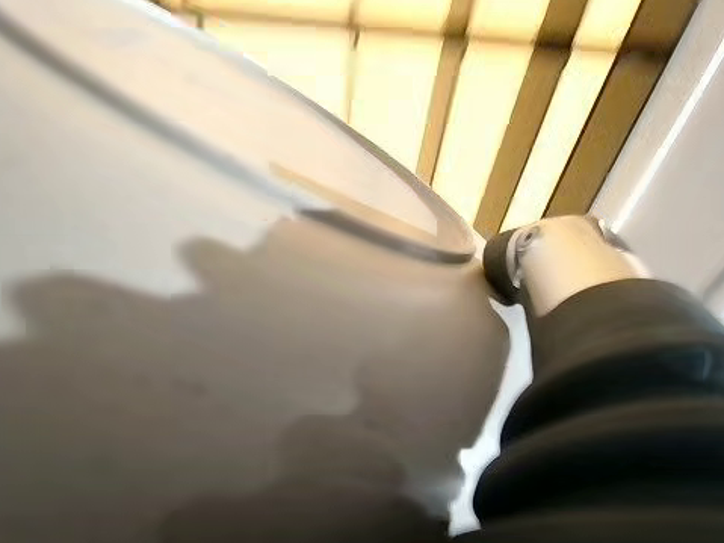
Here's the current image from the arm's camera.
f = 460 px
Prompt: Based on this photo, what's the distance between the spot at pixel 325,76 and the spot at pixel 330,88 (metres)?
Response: 0.016 metres.

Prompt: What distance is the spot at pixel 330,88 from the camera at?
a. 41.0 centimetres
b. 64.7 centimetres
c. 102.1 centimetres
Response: b. 64.7 centimetres

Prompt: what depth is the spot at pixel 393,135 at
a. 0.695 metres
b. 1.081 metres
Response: a. 0.695 metres

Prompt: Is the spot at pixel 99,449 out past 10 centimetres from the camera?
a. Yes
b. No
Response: b. No

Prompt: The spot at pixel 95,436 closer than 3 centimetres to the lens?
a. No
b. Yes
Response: a. No

